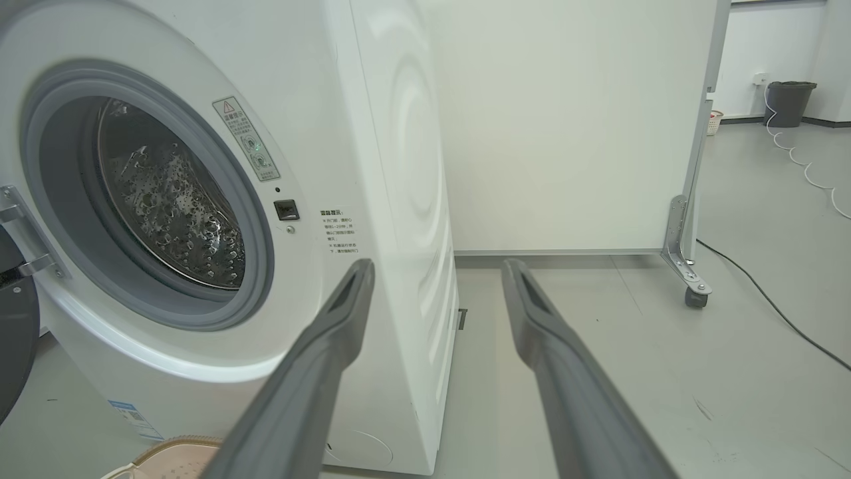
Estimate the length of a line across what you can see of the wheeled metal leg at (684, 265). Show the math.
Actual span ≈ 24.4 cm
Endpoints: (669, 209), (696, 307)
Apparent span = √((696 - 669)² + (307 - 209)²) = 102 px
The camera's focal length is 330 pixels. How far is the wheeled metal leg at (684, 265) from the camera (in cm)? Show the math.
Distance = focal length × actual span / apparent span = 330 × 24.4 / 102 = 78.9 cm
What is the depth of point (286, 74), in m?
0.238
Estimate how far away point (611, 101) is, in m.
0.705
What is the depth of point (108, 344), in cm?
43.6
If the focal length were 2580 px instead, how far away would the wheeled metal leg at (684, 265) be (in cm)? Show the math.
Distance = focal length × actual span / apparent span = 2580 × 24.4 / 102 = 617.2 cm
